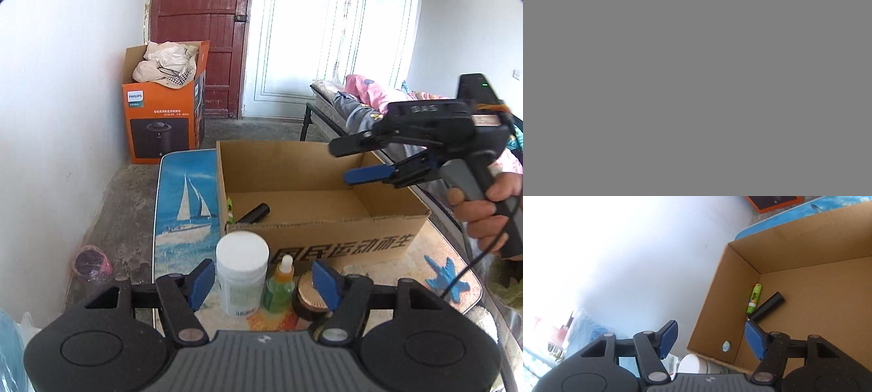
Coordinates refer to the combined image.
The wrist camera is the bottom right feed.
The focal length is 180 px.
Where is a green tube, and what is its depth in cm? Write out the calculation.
Position in the image: (754, 297)
Opposite edges: (750, 314), (758, 283)
Apparent span = √((758 - 750)² + (314 - 283)²) = 32 px
Physical span ≈ 7.1 cm
Depth = focal length · physical span / apparent span = 180 · 7.1 / 32 = 39.9 cm
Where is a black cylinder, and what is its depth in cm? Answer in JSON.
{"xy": [767, 305], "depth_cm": 34.2}
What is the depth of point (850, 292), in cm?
23.8
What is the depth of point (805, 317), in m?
0.287
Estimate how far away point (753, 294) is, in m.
0.386
